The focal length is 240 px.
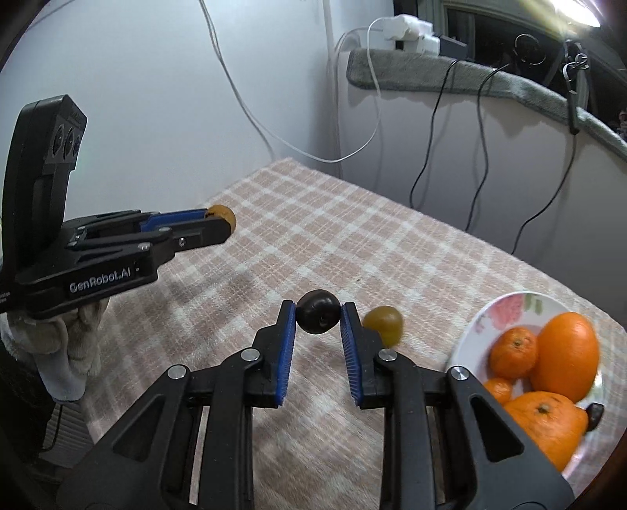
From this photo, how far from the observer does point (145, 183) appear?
26.1 centimetres

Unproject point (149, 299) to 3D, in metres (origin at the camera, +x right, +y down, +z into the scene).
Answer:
(-0.181, 0.056, 0.214)

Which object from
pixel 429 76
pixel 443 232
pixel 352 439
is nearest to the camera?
pixel 352 439

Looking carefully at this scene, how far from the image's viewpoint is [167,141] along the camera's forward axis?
259 millimetres

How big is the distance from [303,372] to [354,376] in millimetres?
100

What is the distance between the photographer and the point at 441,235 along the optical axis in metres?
0.248

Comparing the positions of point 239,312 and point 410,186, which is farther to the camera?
point 410,186

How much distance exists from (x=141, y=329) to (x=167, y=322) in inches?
1.40

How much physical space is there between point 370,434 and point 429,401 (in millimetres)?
95

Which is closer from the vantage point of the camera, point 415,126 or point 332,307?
point 332,307

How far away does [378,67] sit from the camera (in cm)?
33.7

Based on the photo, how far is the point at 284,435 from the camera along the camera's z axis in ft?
0.410

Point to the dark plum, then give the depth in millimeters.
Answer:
(317, 317), 119 millimeters

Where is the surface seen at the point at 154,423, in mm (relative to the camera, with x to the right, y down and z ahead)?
(-48, 52, 45)

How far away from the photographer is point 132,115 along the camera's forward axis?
0.664 feet

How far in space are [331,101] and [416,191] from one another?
0.268m

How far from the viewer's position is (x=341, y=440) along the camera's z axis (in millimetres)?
121

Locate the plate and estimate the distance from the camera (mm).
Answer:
(475,325), 135 mm

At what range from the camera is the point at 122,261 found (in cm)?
8.2
